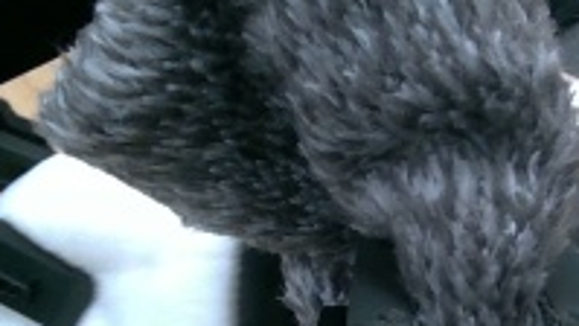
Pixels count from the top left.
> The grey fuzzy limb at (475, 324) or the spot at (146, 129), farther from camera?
spot at (146, 129)
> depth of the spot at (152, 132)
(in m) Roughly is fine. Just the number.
0.09
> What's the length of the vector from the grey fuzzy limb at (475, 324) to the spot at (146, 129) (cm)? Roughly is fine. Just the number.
5
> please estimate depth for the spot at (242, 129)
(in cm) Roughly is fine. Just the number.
10
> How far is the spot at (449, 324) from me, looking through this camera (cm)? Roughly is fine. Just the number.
7
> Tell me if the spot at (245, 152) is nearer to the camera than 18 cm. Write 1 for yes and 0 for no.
1
